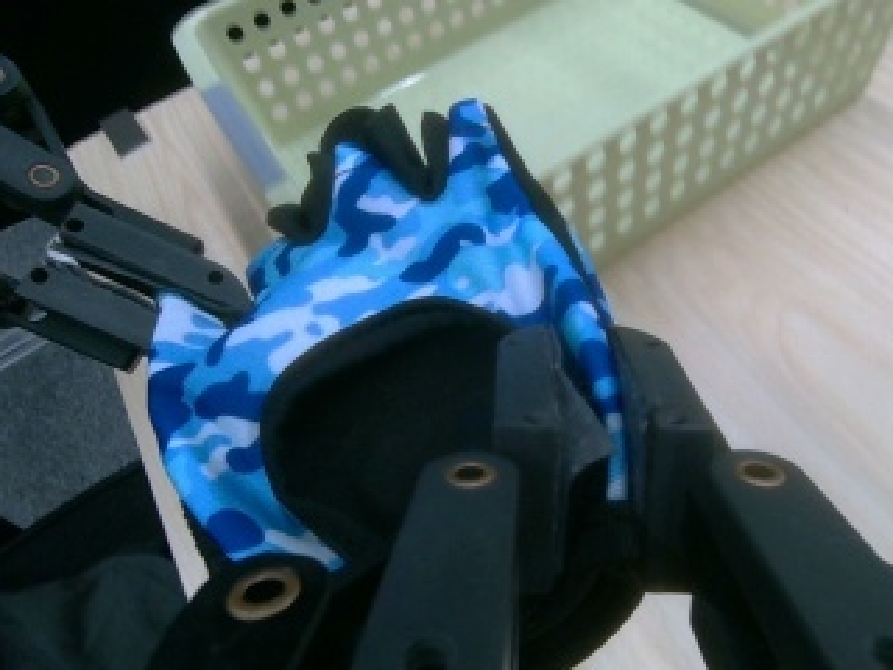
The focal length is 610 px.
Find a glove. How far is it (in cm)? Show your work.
Location: (311, 397)
Edge pixels: (150, 388), (597, 278)
Apparent size = √((597 − 150)² + (388 − 278)²) = 460 px
Actual size ≈ 7.0 cm
Depth = focal length × actual size / apparent size = 610 × 7.0 / 460 = 9.3 cm
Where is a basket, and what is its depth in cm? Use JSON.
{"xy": [637, 127], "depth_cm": 22.0}
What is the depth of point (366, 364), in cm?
9.3
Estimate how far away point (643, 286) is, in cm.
27.1
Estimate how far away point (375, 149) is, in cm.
10.8
